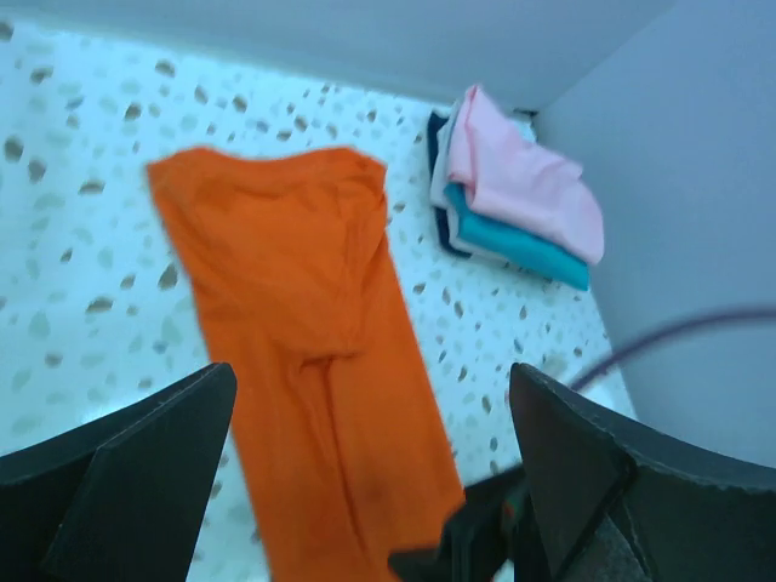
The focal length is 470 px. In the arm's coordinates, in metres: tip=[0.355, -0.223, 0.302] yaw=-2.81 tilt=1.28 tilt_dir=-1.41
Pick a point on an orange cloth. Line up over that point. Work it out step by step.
Orange cloth: pixel (281, 243)
Where the gripper would land: (199, 444)
Offset right in the image ≈ 0.046 m
Offset up in the image ≈ 0.193 m
Image right, in the arm's axes = (cos(yaw), sin(yaw)) = (cos(-2.81), sin(-2.81)) = (-0.946, -0.326)
Image up, in the arm's axes = (-sin(yaw), cos(yaw)) = (0.326, -0.946)
Move = offset right * image right + offset up * image up = 0.046 * (-0.946, -0.326) + 0.193 * (0.326, -0.946) = (0.019, -0.198) m
Goal = tip + move = (0.355, -0.223) + (0.019, -0.198) = (0.374, -0.421) m
Distance to move = sqrt(0.019^2 + (-0.198)^2) = 0.199 m
Lined up already (within 0.02 m)? 0.199 >= 0.02, so no
